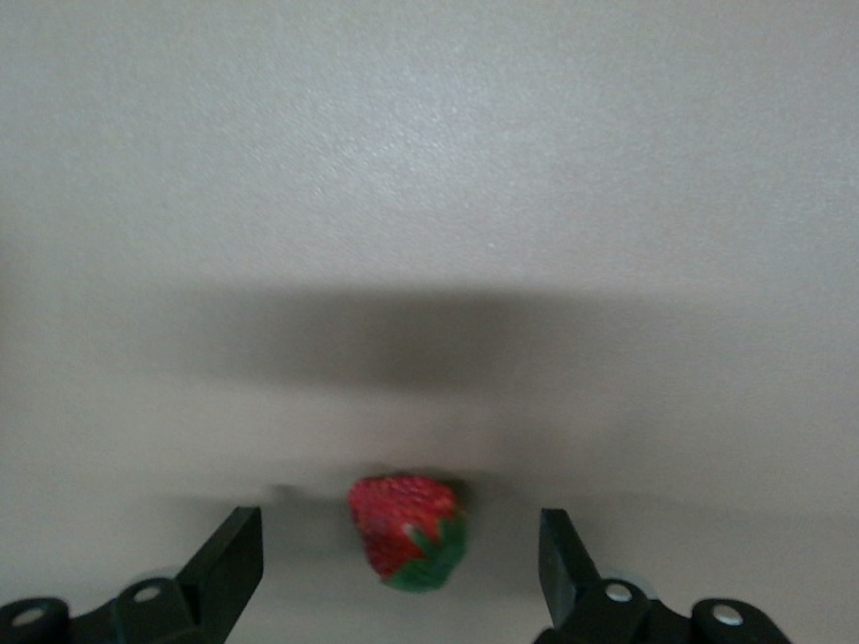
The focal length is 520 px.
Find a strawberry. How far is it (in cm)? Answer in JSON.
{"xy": [410, 522], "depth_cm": 14.5}
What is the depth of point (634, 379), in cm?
15.9
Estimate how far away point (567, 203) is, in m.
0.150
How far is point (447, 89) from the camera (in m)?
0.145
